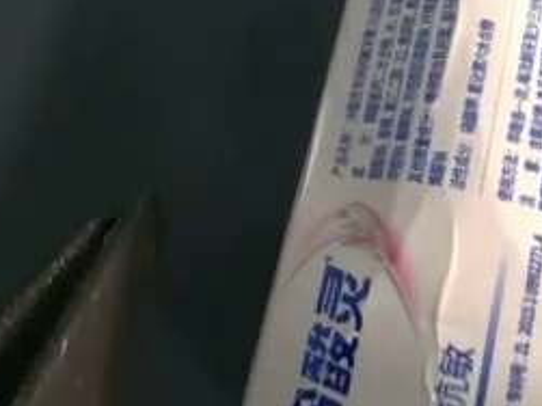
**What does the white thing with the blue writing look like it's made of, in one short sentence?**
It looks like thin, glossy plastic or a similar smooth, creased material.

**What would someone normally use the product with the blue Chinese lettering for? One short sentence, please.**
It looks like toothpaste, which is used for brushing teeth.

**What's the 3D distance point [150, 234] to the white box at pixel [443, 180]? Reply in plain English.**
A straight line from point [150, 234] to the white box at pixel [443, 180] would be 50 millimeters long.

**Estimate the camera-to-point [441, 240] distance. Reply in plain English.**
Point [441, 240] sits 93 millimeters from the camera.

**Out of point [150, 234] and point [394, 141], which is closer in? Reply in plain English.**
Between point [150, 234] and point [394, 141], the lens is nearest to point [394, 141].

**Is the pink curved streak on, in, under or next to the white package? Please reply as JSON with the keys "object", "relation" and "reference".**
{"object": "pink curved streak", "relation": "on", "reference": "white package"}

